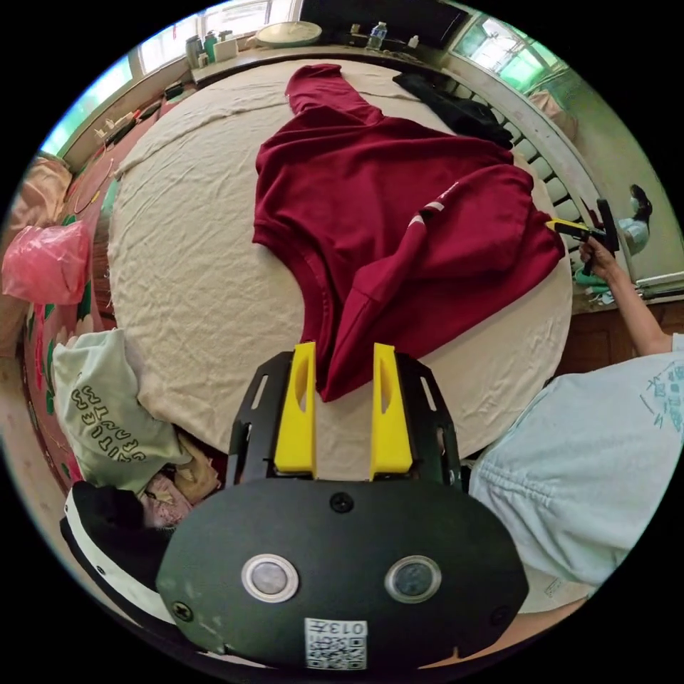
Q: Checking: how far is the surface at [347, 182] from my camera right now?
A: About 231 millimetres from the camera.
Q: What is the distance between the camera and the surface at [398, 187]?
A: Somewhere near 245 millimetres.
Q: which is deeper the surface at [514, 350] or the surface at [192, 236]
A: It would be the surface at [514, 350].
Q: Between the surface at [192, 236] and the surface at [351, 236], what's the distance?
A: Roughly 220 millimetres in a straight line.
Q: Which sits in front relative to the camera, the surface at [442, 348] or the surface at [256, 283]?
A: Looks like the surface at [256, 283].
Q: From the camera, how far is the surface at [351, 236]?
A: The surface at [351, 236] sits about 226 millimetres away.
